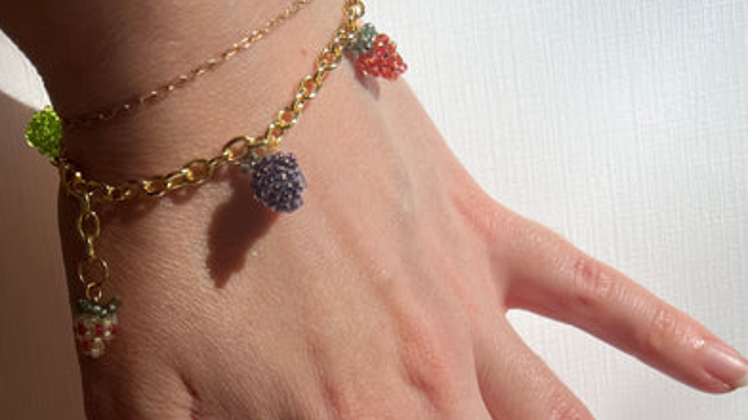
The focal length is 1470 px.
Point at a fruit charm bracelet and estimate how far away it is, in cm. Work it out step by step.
Location: (197, 174)
Edges: (79, 262), (376, 33)
Size in pixels = √((376 - 79)² + (262 - 33)²) = 375 px
Physical size ≈ 7.0 cm
Depth = focal length · physical size / size in pixels = 1470 · 7.0 / 375 = 27.4 cm
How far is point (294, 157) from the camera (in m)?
0.27
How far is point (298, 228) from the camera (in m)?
0.28
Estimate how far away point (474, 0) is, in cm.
34.5
